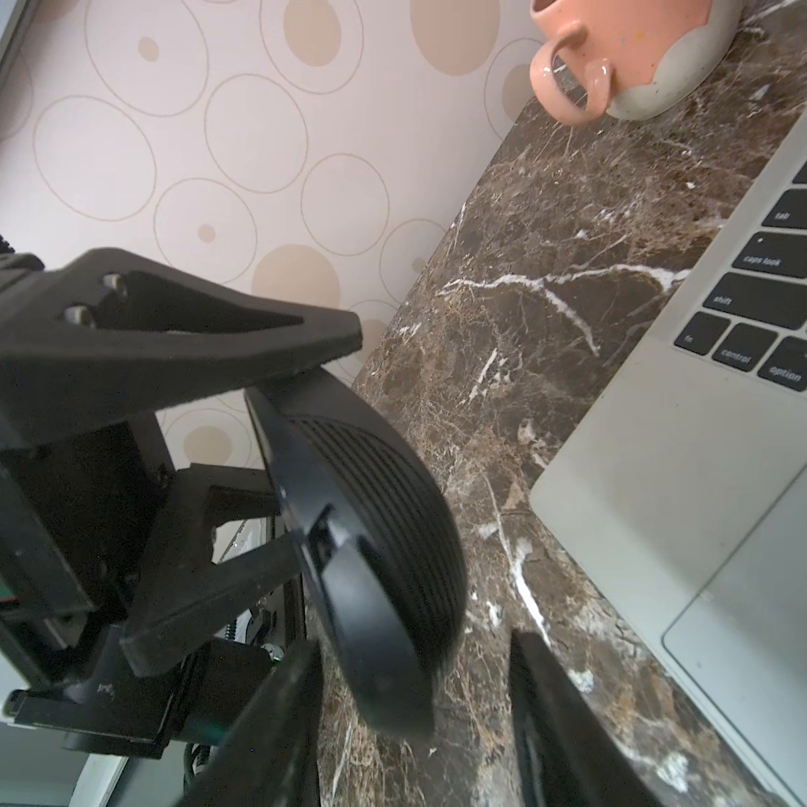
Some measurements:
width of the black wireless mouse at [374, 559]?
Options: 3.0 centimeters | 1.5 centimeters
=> 3.0 centimeters
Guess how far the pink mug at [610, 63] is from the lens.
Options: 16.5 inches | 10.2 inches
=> 10.2 inches
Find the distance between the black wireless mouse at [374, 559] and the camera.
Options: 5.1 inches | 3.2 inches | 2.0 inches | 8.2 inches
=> 3.2 inches
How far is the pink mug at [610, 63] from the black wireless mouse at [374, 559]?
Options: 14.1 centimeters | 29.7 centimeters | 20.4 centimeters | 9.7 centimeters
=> 29.7 centimeters
